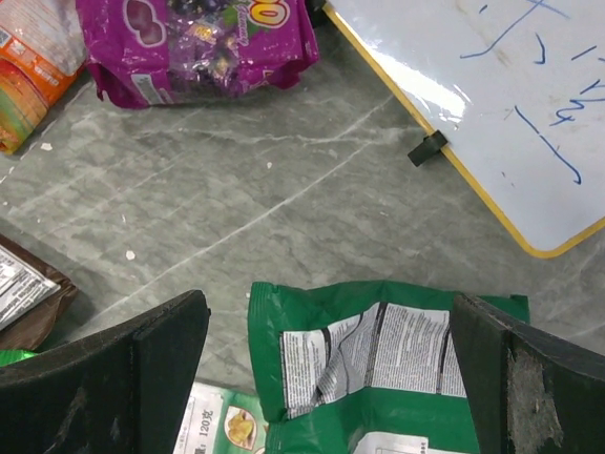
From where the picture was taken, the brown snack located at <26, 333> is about 0.286 meters away.
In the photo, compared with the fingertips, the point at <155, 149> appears higher.
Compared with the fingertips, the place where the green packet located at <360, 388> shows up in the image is lower.
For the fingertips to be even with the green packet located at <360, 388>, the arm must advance 0.021 meters.
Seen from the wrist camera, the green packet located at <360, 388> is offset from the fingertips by 0.014 meters to the right.
